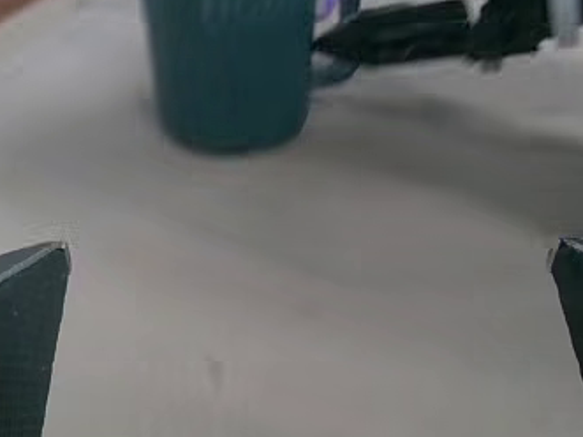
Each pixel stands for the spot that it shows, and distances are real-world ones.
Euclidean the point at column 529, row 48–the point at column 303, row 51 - 97 mm
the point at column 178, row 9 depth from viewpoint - 275 mm
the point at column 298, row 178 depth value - 297 mm
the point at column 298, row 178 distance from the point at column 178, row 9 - 85 mm
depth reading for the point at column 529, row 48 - 304 mm
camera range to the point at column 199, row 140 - 306 mm
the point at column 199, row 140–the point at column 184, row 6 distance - 60 mm
